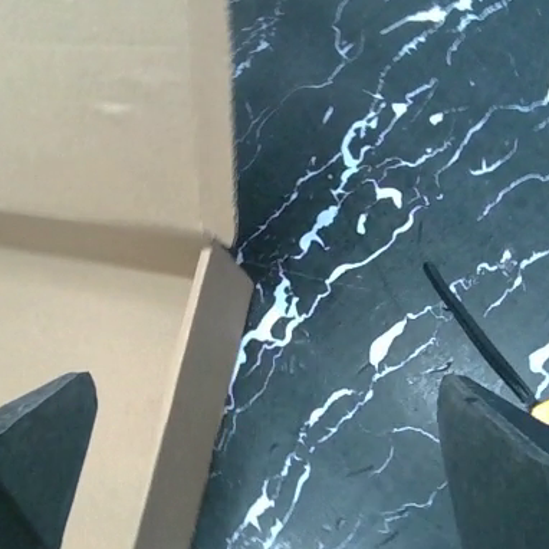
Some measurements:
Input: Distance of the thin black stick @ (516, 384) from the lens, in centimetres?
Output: 27.7 cm.
